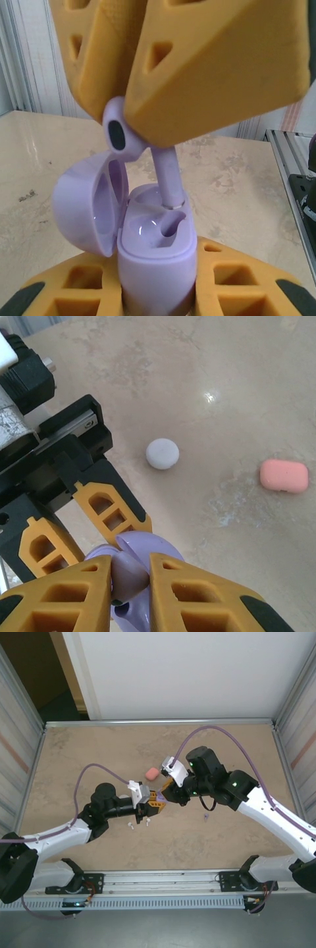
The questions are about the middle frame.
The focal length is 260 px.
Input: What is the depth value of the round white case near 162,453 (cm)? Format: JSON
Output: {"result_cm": 38.7}
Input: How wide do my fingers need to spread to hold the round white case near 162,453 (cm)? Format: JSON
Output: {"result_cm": 5.0}
